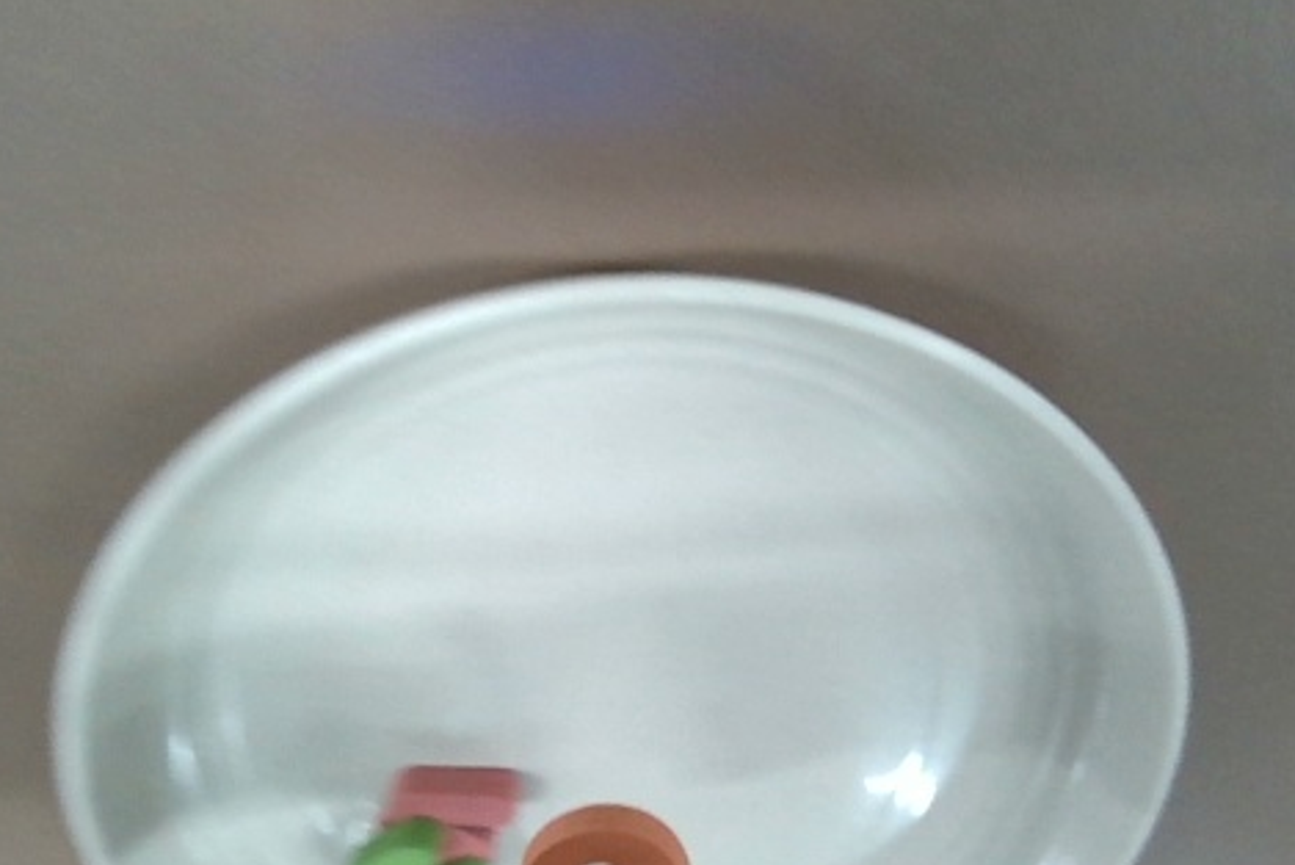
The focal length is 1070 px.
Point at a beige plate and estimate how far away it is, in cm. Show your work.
Pixel: (625, 460)
Edges: (59, 662), (1189, 678)
Size in pixels = √((1189 - 59)² + (678 - 662)²) = 1130 px
Real size ≈ 18.8 cm
Distance from the camera = focal length · real size / size in pixels = 1070 · 18.8 / 1130 = 17.8 cm
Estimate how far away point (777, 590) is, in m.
0.199
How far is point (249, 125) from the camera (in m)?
0.152
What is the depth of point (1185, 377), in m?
0.187
